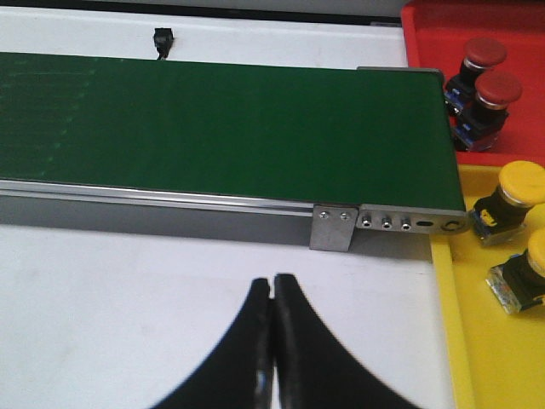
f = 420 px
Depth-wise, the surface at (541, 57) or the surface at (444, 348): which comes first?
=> the surface at (444, 348)
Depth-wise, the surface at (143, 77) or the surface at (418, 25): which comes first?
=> the surface at (143, 77)
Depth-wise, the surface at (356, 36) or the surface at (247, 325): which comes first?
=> the surface at (247, 325)
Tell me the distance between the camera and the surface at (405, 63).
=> 19.5 in
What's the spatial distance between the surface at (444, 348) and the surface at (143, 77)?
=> 13.3 in
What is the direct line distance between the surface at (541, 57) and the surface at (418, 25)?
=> 5.7 in
